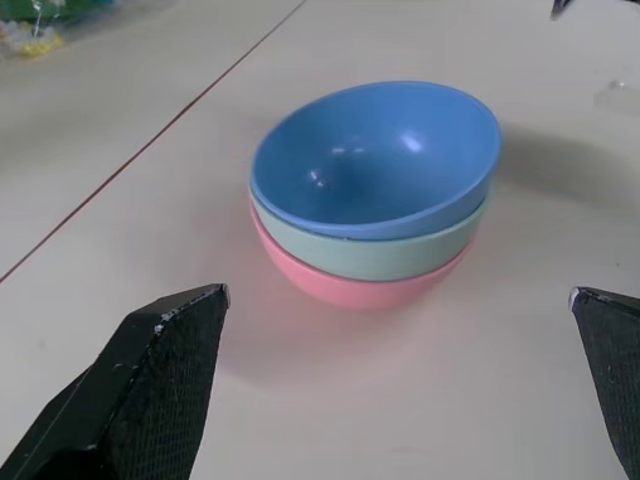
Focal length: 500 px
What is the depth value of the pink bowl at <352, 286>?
Around 23.4 cm.
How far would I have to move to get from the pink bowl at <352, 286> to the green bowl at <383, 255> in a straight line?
About 2.5 cm.
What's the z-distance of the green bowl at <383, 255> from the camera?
I'd say 21.9 cm.
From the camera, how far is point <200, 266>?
29.3 cm, roughly.
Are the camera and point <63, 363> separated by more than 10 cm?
Yes
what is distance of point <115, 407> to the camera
Point <115, 407> sits about 6.1 cm away.
